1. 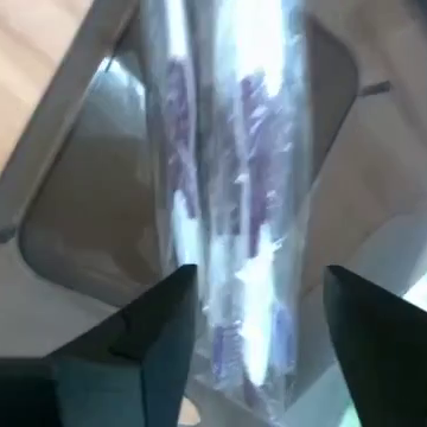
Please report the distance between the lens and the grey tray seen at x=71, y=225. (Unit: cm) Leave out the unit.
17.4
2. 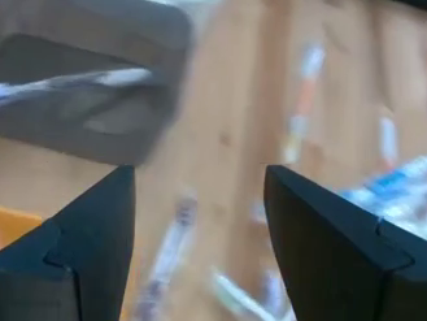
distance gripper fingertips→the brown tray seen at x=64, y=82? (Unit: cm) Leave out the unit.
27.2
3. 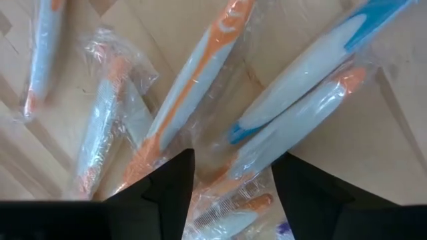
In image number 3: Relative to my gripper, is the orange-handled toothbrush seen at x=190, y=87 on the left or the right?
left
